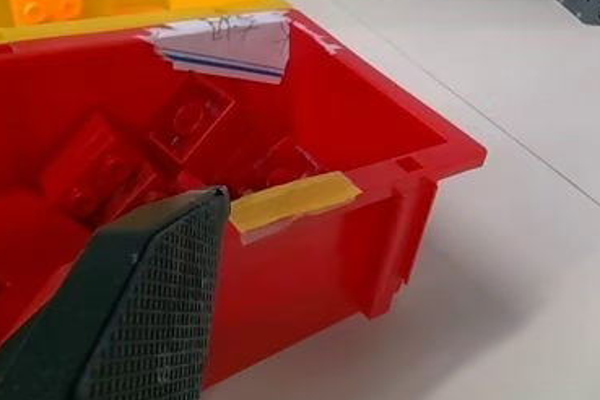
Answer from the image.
1. Give me the width of the paper label, please. Don't use digits.
One inch
2. Please tell me the depth of the paper label as seen from the camera. Don't use digits.
Ten inches
